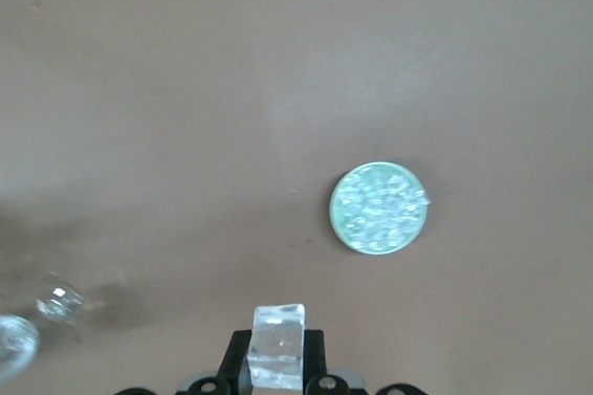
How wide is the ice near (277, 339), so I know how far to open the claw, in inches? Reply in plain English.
Measured across, the ice near (277, 339) comes to 0.7 in.
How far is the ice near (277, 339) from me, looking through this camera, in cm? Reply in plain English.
The estimated depth of the ice near (277, 339) from the camera is 14.8 cm.
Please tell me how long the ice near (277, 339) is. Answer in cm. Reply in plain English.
In real life, the ice near (277, 339) is about 3.4 cm long.
